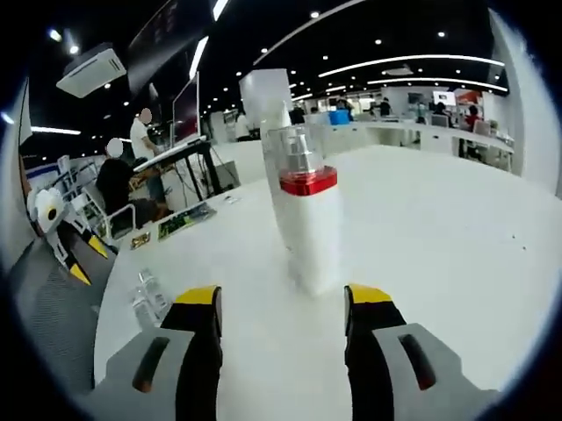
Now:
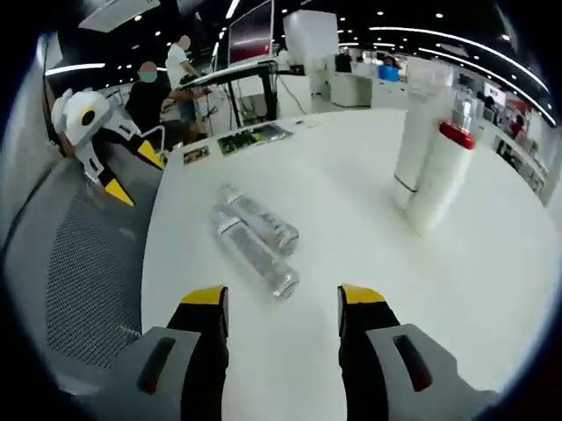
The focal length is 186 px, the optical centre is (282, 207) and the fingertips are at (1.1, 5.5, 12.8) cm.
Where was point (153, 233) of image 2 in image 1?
[105, 309]
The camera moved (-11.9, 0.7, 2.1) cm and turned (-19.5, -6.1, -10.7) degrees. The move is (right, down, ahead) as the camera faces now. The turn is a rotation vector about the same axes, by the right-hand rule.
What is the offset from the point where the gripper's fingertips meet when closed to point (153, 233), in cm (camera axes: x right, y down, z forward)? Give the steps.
Same point in image 1: (105, 309)
Lens distortion: too large to triangulate
Depth ≈ 21.3 cm
Right of the camera ≈ -18.2 cm
Down from the camera ≈ 3.7 cm
From the fingertips = (right, down, depth) - fingertips = (-18.2, 3.7, 21.3) - (1.1, 5.5, 12.8) = (-19.3, -1.8, 8.5) cm
Between the fingers? no
